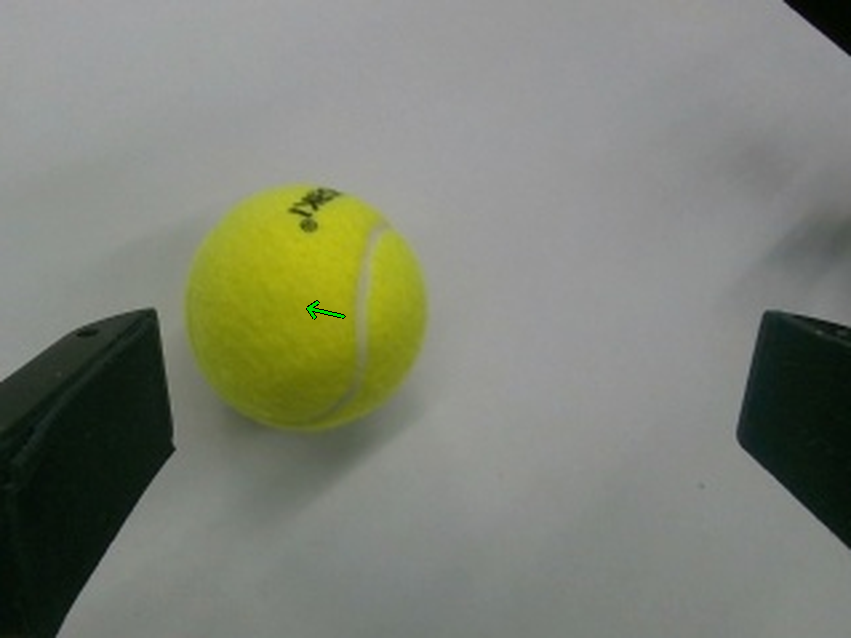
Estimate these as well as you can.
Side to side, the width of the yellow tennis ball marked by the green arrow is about 60 millimeters.
